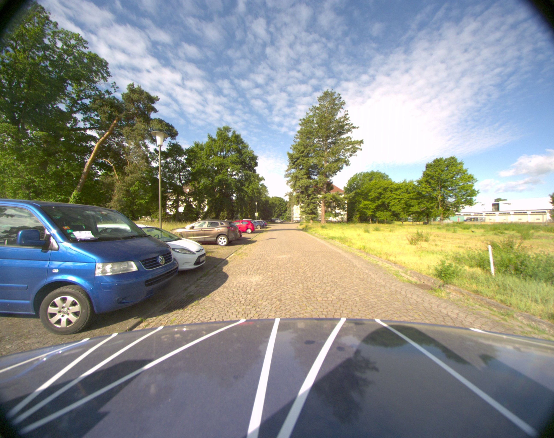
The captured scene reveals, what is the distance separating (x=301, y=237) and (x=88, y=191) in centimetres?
2935

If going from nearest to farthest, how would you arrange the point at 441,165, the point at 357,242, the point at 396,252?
1. the point at 396,252
2. the point at 357,242
3. the point at 441,165

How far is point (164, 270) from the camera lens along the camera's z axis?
382cm

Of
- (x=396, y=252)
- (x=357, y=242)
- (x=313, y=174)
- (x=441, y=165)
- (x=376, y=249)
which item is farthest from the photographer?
(x=313, y=174)

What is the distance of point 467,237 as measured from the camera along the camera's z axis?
16.0 metres

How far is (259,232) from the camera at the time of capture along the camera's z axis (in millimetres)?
23986

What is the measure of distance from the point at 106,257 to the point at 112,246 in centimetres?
47

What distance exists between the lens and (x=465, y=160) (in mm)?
30662

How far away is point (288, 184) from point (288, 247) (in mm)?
39262

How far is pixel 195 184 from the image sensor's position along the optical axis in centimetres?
4710

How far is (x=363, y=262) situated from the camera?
26.2 ft

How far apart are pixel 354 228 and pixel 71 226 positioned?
91.1ft

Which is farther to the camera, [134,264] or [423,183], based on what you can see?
[423,183]

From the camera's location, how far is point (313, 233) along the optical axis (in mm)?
22152

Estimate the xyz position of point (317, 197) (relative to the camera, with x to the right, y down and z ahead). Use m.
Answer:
(8.82, -5.32, 44.04)

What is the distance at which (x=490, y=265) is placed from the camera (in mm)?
5321

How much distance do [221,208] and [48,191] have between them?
93.3ft

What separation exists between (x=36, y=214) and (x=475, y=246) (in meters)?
16.8

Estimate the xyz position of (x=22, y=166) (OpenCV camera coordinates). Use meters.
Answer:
(-30.28, -6.48, 23.09)

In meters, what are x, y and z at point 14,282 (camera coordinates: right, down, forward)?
(-3.56, 0.82, 2.62)

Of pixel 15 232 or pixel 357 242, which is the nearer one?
pixel 15 232

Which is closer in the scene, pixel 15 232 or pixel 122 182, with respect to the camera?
pixel 15 232

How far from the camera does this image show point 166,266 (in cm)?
393
